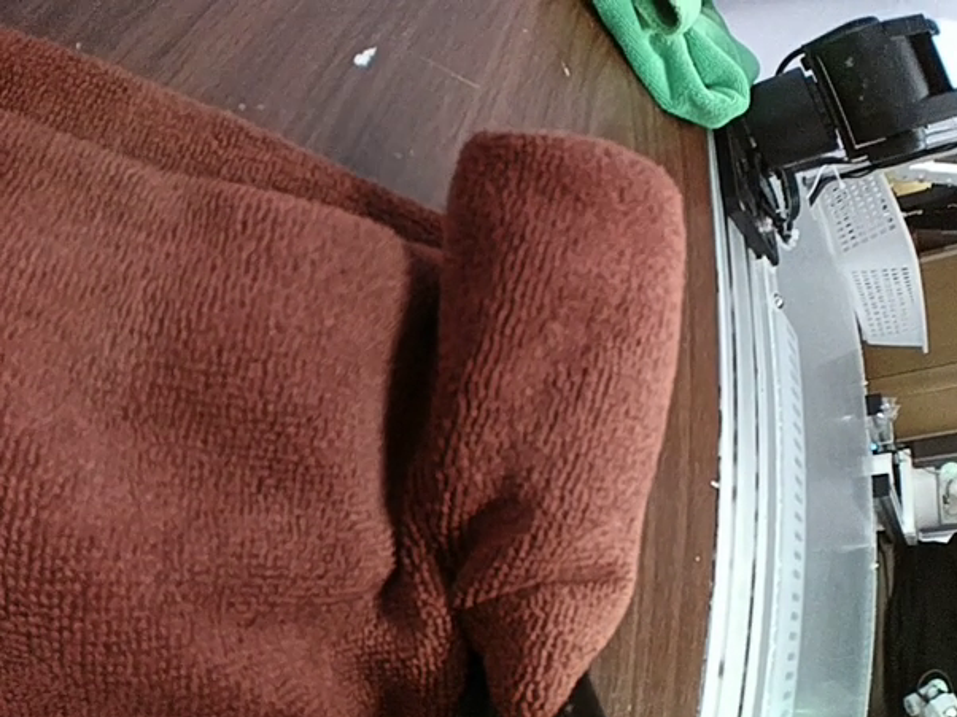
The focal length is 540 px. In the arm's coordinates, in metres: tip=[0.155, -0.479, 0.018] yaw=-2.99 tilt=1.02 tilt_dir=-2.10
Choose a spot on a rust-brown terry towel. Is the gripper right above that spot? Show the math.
Rust-brown terry towel: pixel (334, 430)
Spot straight below the gripper: (487, 666)
Gap right in the picture: about -0.046 m
Gap up in the picture: about 0.038 m
Picture right, in the arm's axes = (cos(yaw), sin(yaw)) = (cos(-2.99), sin(-2.99)) = (-0.989, -0.151)
Picture up, in the arm's axes = (-sin(yaw), cos(yaw)) = (0.151, -0.989)
Move = gap right * picture right + gap up * picture up = -0.046 * (-0.989, -0.151) + 0.038 * (0.151, -0.989) = (0.051, -0.031) m
New position = tip + move = (0.155, -0.479) + (0.051, -0.031) = (0.206, -0.510) m
Length of the move = sqrt(0.051^2 + (-0.031)^2) = 0.060 m
Lined up (within 0.02 m)? 0.060 >= 0.02, so no
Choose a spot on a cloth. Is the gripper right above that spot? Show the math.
Cloth: pixel (690, 62)
Spot straight below the gripper: (487, 666)
Gap right in the picture: about 0.095 m
Gap up in the picture: about 0.244 m
Picture right, in the arm's axes = (cos(yaw), sin(yaw)) = (cos(-2.99), sin(-2.99)) = (-0.989, -0.151)
Picture up, in the arm's axes = (-sin(yaw), cos(yaw)) = (0.151, -0.989)
Move = gap right * picture right + gap up * picture up = 0.095 * (-0.989, -0.151) + 0.244 * (0.151, -0.989) = (-0.057, -0.256) m
New position = tip + move = (0.155, -0.479) + (-0.057, -0.256) = (0.098, -0.735) m
Length of the move = sqrt((-0.057)^2 + (-0.256)^2) = 0.262 m
Lined up (within 0.02 m)? 0.262 >= 0.02, so no
